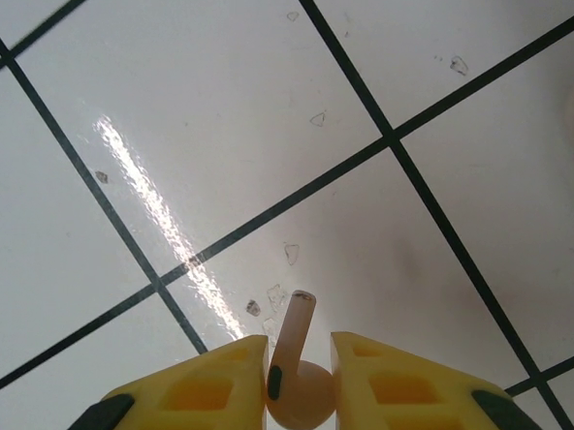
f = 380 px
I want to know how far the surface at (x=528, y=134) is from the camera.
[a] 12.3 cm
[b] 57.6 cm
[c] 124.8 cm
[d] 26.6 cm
a
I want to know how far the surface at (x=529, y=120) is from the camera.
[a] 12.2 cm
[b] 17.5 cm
a
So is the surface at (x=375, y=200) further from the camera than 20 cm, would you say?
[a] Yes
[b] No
b
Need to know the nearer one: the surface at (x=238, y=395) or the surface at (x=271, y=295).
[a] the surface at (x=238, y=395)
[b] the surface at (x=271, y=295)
a
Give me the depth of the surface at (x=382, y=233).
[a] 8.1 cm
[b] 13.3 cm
b
